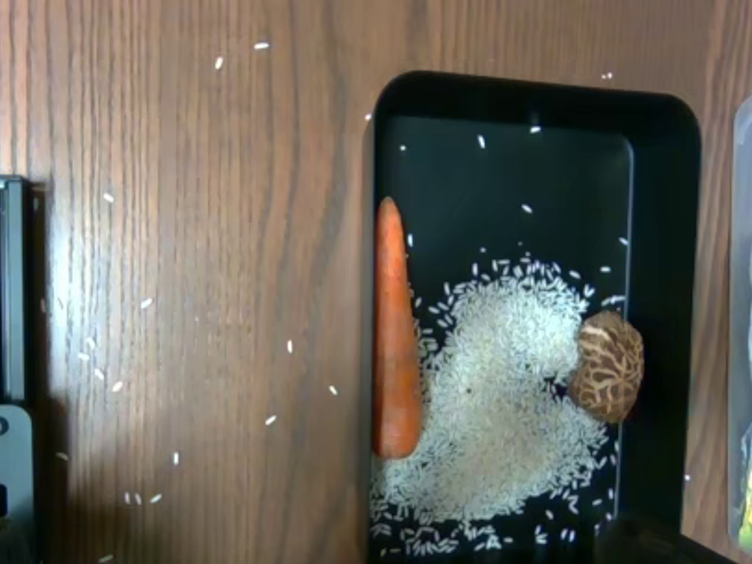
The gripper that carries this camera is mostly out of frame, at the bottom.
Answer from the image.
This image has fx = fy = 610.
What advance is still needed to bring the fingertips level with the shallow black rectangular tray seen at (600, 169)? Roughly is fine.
Approximately 29 cm.
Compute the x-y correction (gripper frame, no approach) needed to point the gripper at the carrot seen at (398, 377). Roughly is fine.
Right: 4 cm and down: 8 cm.
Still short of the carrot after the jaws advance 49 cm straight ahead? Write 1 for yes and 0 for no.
0
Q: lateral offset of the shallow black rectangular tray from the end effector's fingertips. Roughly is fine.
Right: 17 cm.
